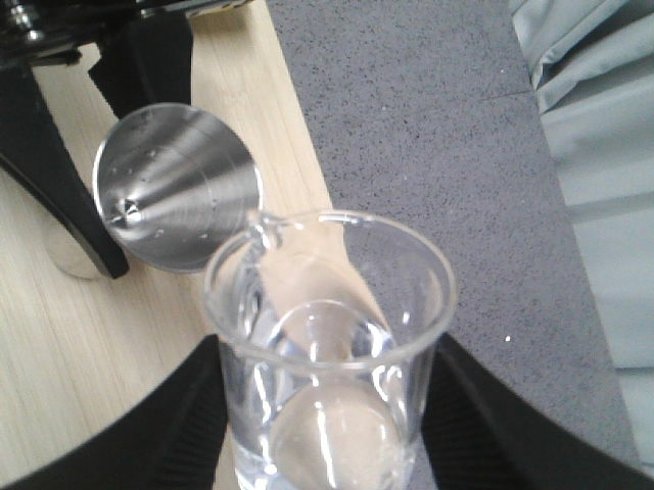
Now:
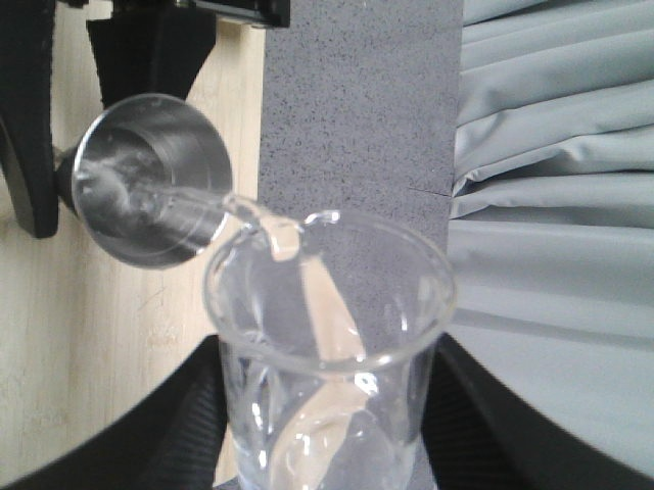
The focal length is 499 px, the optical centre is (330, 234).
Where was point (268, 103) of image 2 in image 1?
[299, 77]
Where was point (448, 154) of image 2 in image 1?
[512, 47]
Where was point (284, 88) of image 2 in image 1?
[310, 55]
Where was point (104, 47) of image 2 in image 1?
[104, 88]
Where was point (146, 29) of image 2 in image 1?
[122, 53]
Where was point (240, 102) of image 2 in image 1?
[270, 87]
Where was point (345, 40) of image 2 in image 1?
out of view
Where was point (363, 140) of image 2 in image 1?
[411, 72]
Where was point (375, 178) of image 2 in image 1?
[439, 105]
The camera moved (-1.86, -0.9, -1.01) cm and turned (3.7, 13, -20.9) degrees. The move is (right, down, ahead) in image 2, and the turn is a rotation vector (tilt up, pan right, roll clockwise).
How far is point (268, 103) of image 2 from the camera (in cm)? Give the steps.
In image 1: (299, 77)
Lens distortion: small
With the camera's turn undone = (299, 77) rotated by (-3.7, -13, 20.9) degrees = (240, 86)
Shift in x = 240 - 268 = -28 px
Pixels from centre = 240 - 330 = -90 px
Depth = (focal length * move right - pixels from centre * move ahead) / shift = (499 * (-1.86) - (-90) * (-1.01)) / (-28) = (-928.14 - 90.9) / (-28) = -1019.04 / (-28) = 36.4 cm
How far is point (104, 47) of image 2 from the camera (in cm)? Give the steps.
In image 1: (104, 88)
Lens distortion: small
With the camera's turn undone = (104, 88) rotated by (-3.7, -13, 20.9) degrees = (32, 6)
Shift in x = 32 - 104 = -72 px
Pixels from centre = 32 - 330 = -298 px
Depth = (focal length * move right - pixels from centre * move ahead) / shift = (499 * (-1.86) - (-298) * (-1.01)) / (-72) = (-928.14 - 300.98) / (-72) = -1229.12 / (-72) = 17.1 cm
